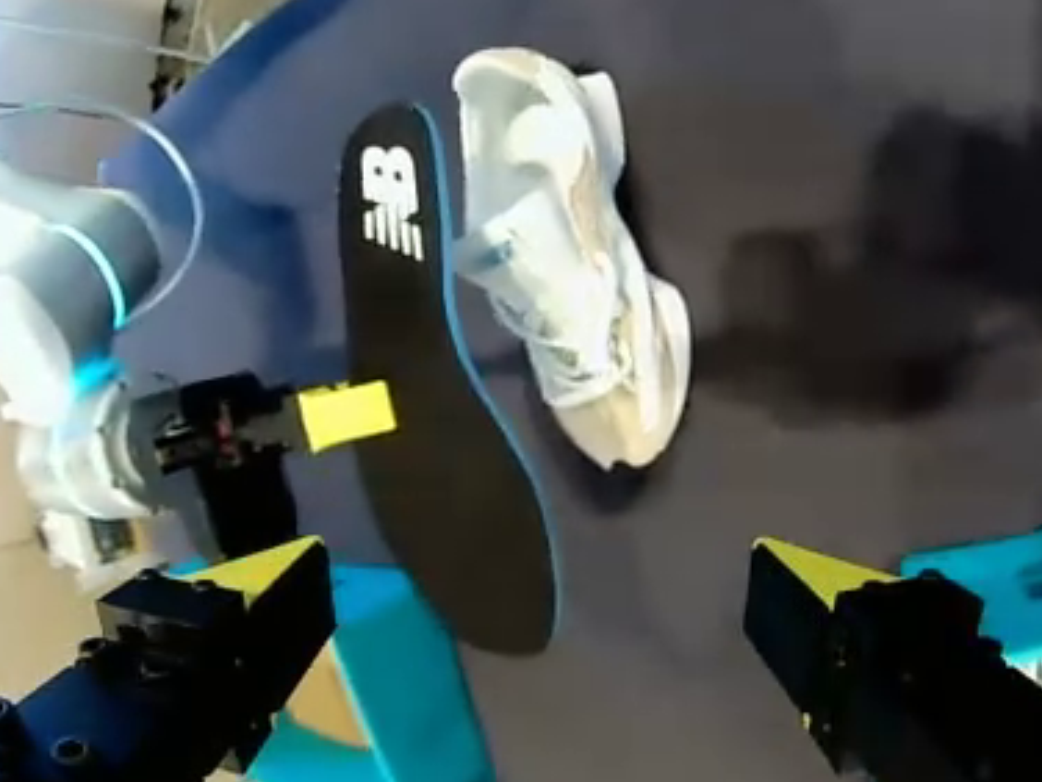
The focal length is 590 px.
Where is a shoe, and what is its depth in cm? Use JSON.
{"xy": [563, 242], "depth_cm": 30.3}
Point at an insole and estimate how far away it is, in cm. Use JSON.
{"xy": [436, 370], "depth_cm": 24.0}
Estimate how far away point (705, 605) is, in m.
0.407
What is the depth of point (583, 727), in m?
0.463
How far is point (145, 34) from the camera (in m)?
1.847
